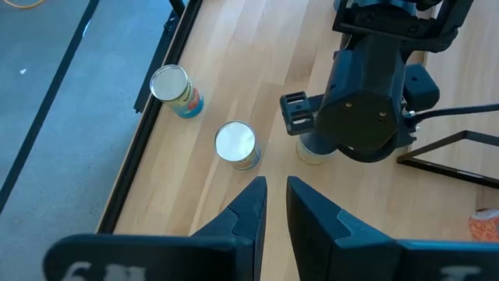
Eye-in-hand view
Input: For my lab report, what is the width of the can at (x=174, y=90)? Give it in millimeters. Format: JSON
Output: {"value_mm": 61}
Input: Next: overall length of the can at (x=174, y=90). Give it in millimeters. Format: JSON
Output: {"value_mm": 113}
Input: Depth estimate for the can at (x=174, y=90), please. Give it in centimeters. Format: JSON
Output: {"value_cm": 44.2}
